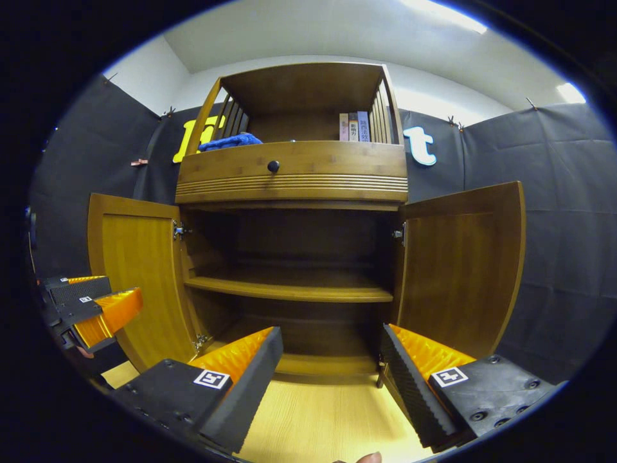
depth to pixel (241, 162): 16.8 inches
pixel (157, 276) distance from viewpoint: 13.9 inches
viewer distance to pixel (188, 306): 18.2 inches
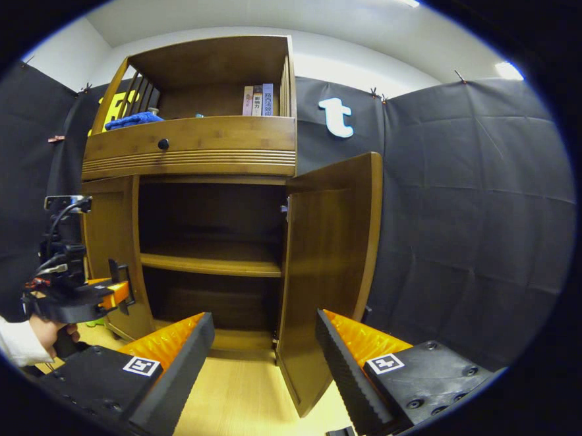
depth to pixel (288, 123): 16.3 inches
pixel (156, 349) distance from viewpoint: 2.9 inches
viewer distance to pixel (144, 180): 15.3 inches
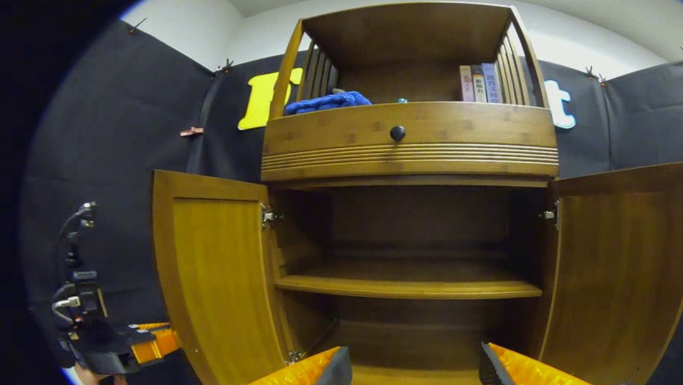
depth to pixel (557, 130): 31.1 inches
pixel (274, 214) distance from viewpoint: 20.7 inches
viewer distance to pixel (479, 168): 15.2 inches
